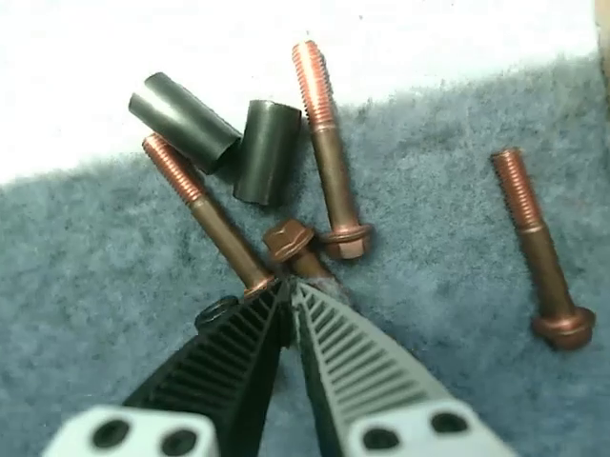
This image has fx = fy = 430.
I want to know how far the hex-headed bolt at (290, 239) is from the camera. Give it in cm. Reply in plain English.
The estimated depth of the hex-headed bolt at (290, 239) from the camera is 14.6cm.
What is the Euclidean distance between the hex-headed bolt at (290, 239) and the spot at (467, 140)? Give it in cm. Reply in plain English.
From the hex-headed bolt at (290, 239) to the spot at (467, 140) it is 7.3cm.
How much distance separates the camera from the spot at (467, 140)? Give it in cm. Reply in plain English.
The distance from the camera to the spot at (467, 140) is 15.5cm.
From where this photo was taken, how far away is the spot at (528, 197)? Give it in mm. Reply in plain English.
From the lens, the spot at (528, 197) is about 151mm away.
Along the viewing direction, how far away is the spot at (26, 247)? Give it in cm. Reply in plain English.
The spot at (26, 247) is at a depth of 15.7cm.
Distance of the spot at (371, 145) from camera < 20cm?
Yes.
